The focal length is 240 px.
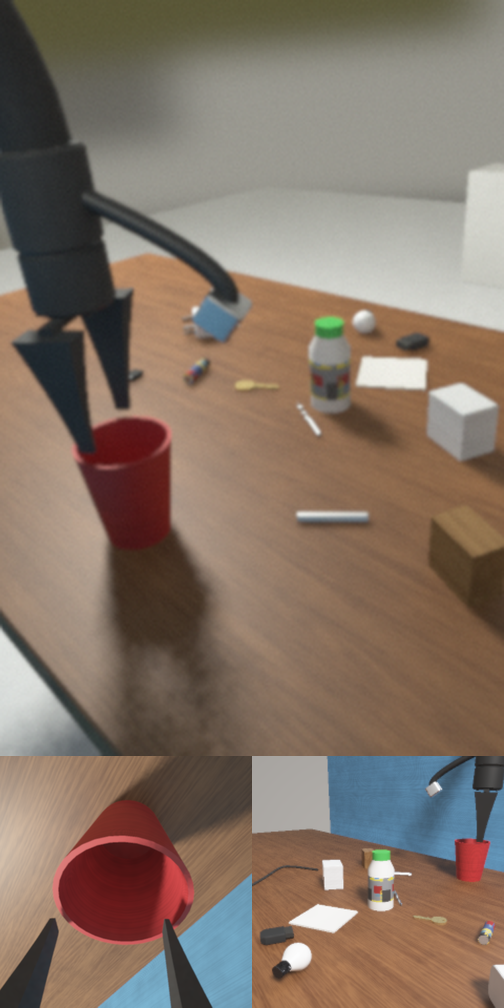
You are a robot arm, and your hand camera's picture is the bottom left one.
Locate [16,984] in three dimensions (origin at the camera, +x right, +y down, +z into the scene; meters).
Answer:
(-0.045, 0.042, 0.097)

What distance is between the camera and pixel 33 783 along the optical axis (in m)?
0.179

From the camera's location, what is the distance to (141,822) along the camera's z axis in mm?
132

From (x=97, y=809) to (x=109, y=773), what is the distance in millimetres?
29

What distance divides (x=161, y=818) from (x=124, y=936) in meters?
0.099

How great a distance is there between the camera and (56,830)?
0.659 feet

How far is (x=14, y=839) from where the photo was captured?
0.208 m

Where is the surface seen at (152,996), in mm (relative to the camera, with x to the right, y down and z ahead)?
(54, 231, 474)

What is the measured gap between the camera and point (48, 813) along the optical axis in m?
0.192

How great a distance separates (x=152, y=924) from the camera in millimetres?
153

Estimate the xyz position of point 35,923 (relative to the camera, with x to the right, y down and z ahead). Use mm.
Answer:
(-103, 47, 271)

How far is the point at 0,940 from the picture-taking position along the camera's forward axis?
29.1cm

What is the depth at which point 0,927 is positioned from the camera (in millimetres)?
278

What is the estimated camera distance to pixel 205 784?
17.4cm
